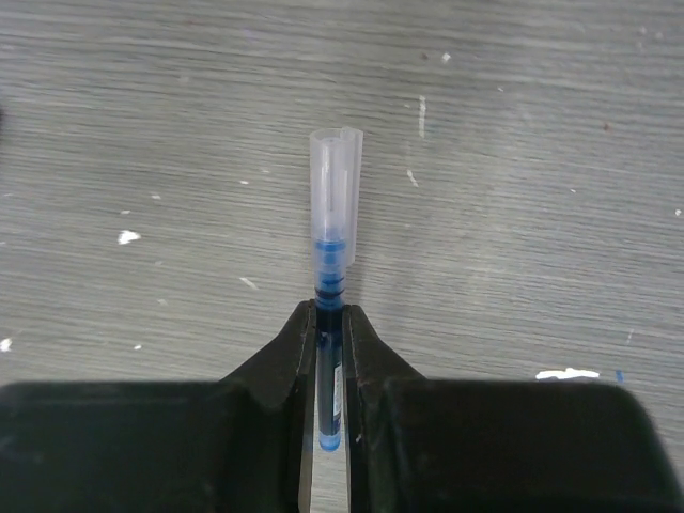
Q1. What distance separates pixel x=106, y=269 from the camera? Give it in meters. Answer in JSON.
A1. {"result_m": 0.217}

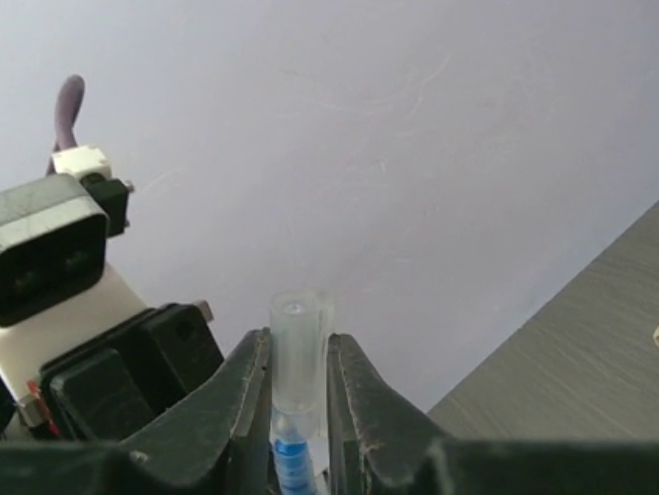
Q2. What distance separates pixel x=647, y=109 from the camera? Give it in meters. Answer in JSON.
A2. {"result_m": 0.814}

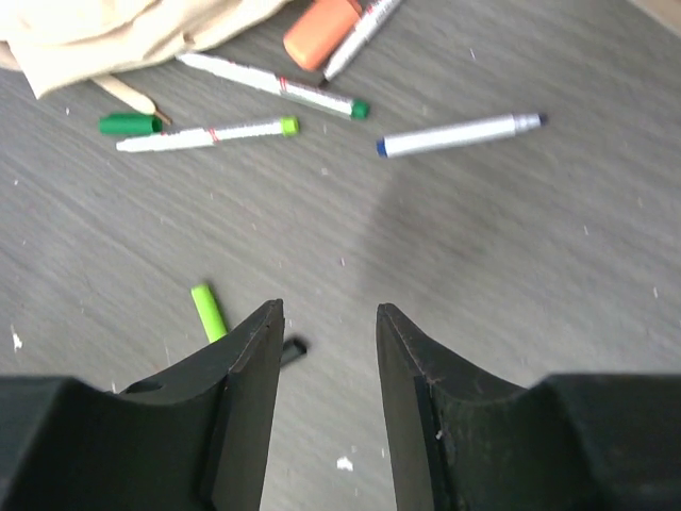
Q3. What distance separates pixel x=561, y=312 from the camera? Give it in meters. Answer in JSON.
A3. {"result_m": 0.222}

